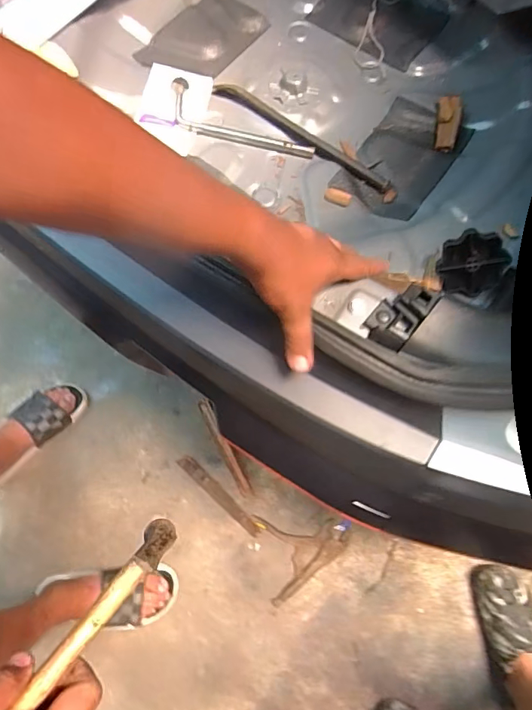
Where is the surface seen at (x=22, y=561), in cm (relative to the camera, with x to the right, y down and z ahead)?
(-52.4, 44.5, 98.8)

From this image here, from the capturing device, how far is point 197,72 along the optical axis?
0.819m

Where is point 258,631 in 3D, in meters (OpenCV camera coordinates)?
(-0.014, 0.558, 0.926)

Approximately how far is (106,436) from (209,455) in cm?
24.9

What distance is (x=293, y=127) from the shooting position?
76.6cm

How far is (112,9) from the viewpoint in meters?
0.806

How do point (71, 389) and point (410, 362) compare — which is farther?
point (71, 389)

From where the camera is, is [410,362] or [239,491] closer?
[410,362]

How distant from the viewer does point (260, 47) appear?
0.826 metres

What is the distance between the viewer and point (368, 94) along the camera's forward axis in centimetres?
79.2

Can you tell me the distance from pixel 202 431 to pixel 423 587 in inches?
22.16

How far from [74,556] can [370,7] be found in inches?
48.37

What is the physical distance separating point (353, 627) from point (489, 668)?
0.259 meters

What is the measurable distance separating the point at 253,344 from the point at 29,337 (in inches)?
35.17

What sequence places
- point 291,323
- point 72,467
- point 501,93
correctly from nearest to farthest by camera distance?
point 291,323 → point 501,93 → point 72,467

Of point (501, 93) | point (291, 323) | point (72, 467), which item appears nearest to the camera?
point (291, 323)

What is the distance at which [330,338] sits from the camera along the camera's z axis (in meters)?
0.430

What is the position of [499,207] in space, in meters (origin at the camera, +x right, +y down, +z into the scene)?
(0.317, -0.200, 0.623)

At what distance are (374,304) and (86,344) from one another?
0.875 metres

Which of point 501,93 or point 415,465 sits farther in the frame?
point 501,93

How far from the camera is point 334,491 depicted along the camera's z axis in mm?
541

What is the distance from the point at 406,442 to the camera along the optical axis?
1.458ft

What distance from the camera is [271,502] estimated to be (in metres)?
0.996
